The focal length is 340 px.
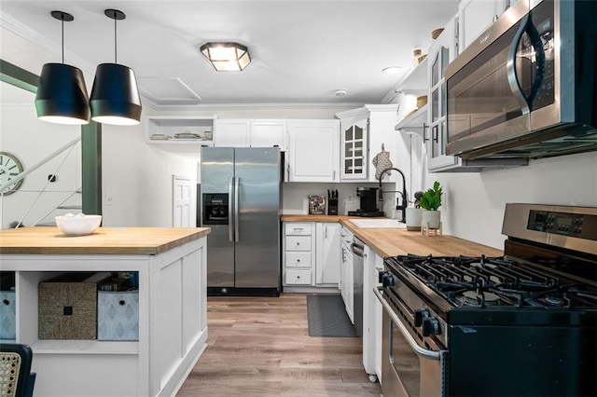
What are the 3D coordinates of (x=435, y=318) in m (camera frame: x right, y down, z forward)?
(0.39, 0.34, 0.96)

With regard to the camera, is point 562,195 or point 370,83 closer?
point 562,195

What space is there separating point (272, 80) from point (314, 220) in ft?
5.63

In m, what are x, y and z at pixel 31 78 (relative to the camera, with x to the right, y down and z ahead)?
(-2.24, -1.01, 2.82)

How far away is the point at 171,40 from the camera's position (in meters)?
2.82

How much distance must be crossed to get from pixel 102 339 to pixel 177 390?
0.58 metres

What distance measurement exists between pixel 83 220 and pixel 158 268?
74 cm

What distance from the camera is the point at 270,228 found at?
4047 mm

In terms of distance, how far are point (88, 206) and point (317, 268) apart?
263cm

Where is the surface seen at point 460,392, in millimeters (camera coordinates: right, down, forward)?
(430, 516, 894)

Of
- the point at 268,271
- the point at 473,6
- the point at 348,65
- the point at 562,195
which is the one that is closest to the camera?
the point at 562,195

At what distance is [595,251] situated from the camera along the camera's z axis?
1055 millimetres

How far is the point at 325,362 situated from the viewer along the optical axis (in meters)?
2.42

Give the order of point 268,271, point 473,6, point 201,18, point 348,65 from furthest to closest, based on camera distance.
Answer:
point 268,271 > point 348,65 > point 201,18 > point 473,6

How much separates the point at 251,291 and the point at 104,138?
2.38 metres

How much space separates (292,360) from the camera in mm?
2457

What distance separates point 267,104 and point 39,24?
104 inches

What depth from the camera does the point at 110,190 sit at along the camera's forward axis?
375 centimetres

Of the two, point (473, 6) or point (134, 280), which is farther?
point (134, 280)

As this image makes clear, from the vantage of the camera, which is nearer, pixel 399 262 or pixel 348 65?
pixel 399 262

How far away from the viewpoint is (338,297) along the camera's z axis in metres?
4.00

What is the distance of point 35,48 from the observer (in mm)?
2809

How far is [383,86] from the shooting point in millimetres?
3984
